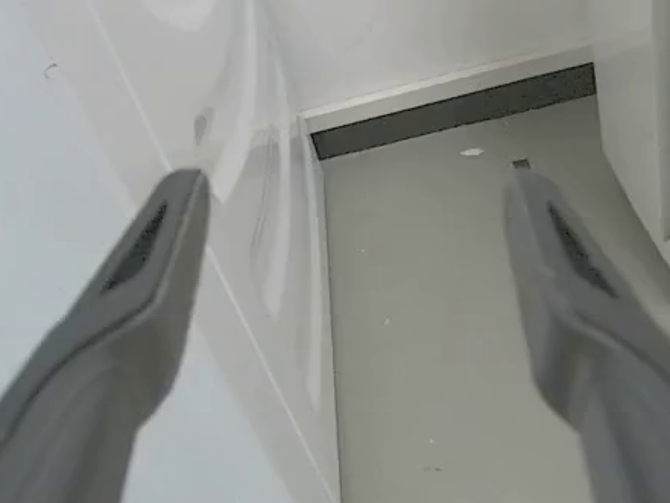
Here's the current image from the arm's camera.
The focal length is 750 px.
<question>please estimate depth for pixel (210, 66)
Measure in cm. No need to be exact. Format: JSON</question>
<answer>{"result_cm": 47}</answer>
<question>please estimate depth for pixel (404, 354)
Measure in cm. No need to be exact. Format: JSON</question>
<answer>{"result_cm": 67}</answer>
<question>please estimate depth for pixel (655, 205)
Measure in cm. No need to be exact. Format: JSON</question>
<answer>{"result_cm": 59}</answer>
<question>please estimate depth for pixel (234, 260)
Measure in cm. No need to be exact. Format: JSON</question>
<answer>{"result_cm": 42}</answer>
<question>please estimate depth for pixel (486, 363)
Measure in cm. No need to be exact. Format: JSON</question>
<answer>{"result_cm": 64}</answer>
